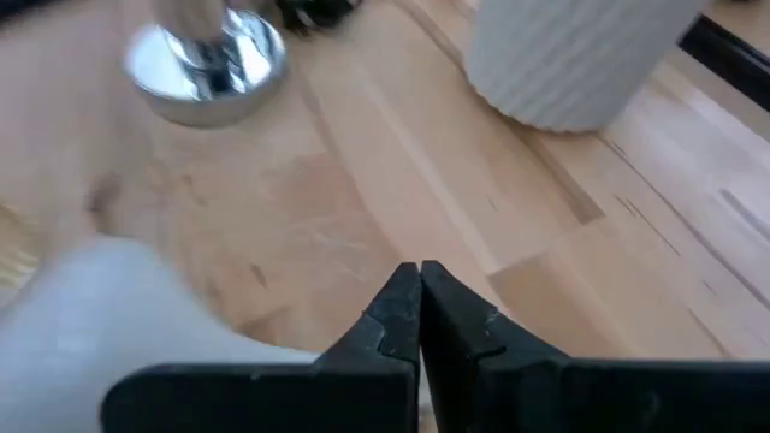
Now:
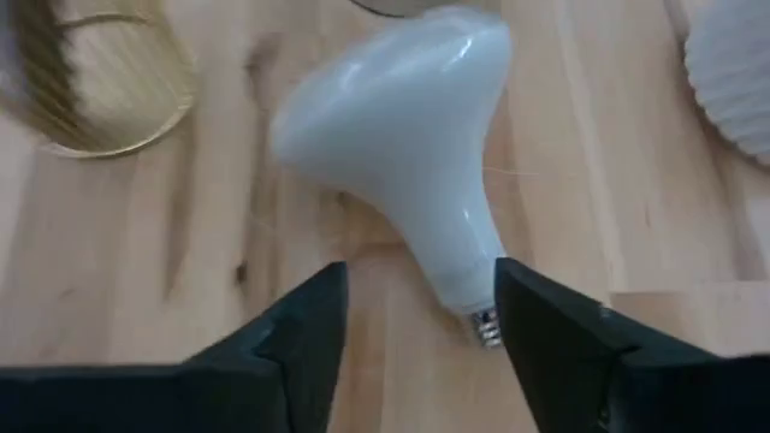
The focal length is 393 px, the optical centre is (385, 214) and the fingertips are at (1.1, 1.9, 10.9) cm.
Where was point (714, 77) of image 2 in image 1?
[492, 81]
